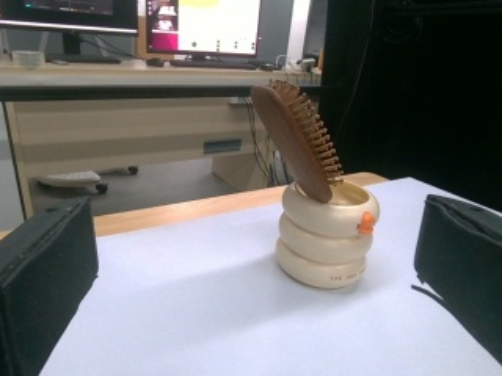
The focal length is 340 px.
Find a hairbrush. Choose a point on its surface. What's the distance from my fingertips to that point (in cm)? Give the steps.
Where the fingertips would meet: pixel (247, 210), depth ≈ 11.4 cm
Hairbrush: pixel (283, 105), depth ≈ 28.2 cm
Ahead = object depth − fingertip depth = 28.2 − 11.4 = 16.8 cm
Right of the fingertips ≈ 4.4 cm
Down from the fingertips ≈ -7.6 cm
Straight-line distance = √(ahead² + right² + down²) = √(16.8² + 4.4² + (-7.6)²) = 19.0 cm
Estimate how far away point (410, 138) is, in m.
1.520
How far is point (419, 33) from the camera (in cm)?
140.7
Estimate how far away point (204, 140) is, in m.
1.669
